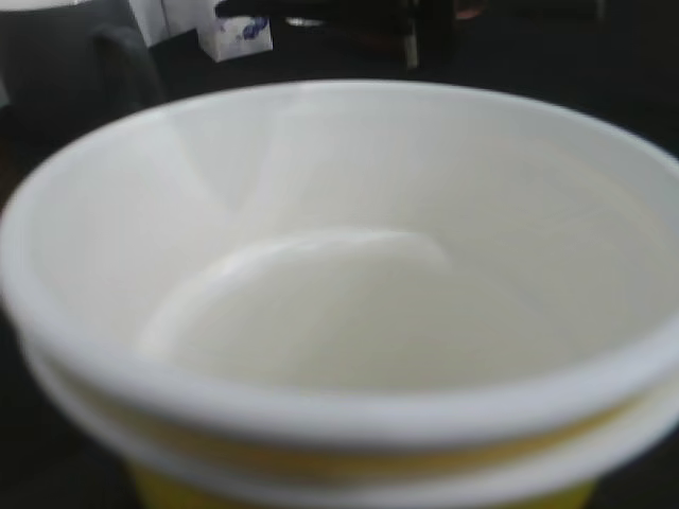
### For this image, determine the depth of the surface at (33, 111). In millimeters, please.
298 mm

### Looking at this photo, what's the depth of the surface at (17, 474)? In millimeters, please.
149 mm

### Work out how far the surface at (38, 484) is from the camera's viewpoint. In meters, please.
0.147 m

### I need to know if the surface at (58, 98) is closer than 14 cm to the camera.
Nope

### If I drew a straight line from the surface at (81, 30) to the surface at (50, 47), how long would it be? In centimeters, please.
1.9 cm

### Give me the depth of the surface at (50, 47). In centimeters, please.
28.2 cm

